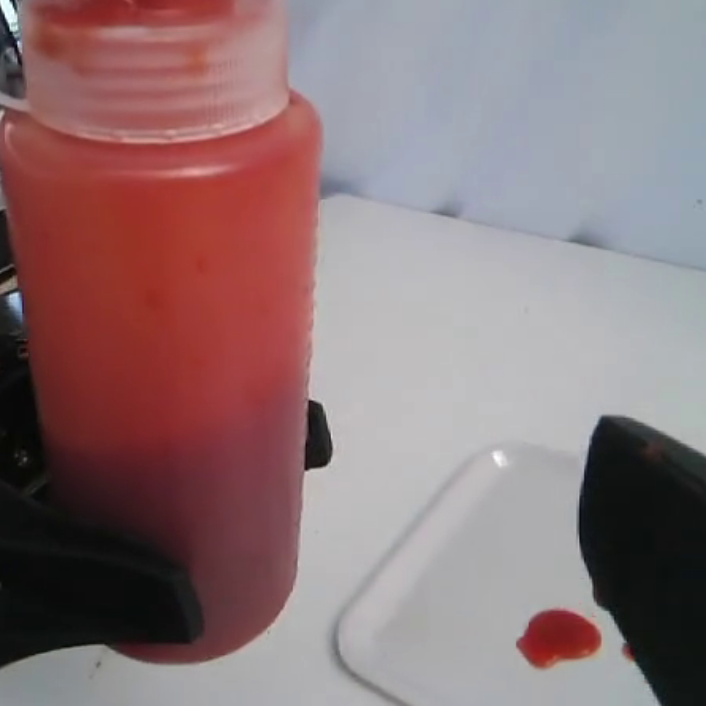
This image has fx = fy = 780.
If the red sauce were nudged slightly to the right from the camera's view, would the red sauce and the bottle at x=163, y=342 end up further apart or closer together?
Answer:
further apart
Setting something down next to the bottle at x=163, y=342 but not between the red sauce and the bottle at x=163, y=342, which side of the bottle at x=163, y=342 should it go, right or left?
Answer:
left
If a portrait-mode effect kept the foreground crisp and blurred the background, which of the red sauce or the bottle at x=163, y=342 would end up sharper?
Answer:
the bottle
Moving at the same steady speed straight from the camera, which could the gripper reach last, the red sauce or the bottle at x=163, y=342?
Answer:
the red sauce
